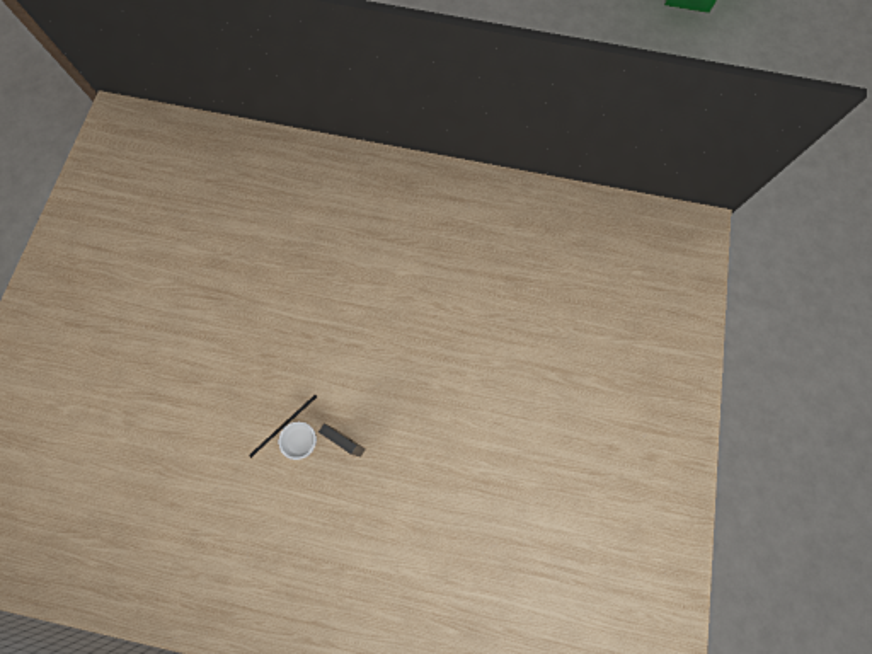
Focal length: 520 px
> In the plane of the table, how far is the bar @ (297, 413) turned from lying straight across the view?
44°
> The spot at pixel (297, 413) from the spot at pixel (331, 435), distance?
18.4cm
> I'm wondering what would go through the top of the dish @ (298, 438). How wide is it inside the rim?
6.8cm
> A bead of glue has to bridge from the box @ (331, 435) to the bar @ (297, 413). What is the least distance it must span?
8.2cm
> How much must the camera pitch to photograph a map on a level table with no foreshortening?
16°
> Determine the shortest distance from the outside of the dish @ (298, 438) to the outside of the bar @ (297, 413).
1.2cm
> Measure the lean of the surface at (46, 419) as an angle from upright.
90°
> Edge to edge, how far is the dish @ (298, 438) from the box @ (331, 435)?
2.8cm
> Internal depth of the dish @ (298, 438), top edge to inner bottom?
2.3cm
